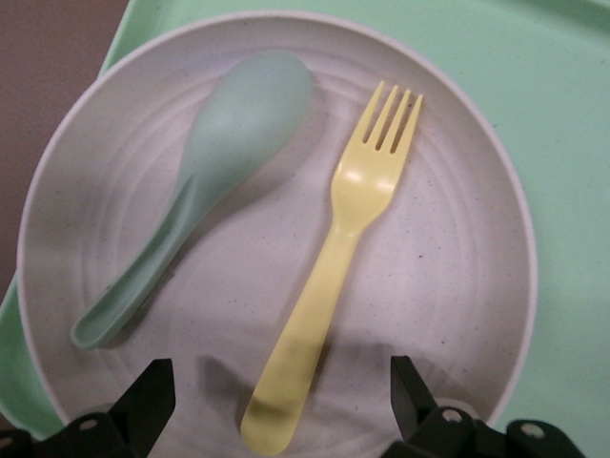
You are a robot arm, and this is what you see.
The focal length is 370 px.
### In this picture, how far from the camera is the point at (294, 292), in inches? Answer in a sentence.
The depth is 6.4 inches.

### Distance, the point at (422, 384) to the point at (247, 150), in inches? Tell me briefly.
Looks like 4.2 inches.

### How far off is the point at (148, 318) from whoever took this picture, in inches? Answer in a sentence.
The point at (148, 318) sits about 6.7 inches away.

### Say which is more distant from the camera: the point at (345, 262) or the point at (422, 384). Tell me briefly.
the point at (345, 262)

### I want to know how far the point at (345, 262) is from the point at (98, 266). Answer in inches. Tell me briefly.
About 4.4 inches.

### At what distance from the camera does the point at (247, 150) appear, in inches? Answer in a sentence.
The point at (247, 150) sits about 5.6 inches away.

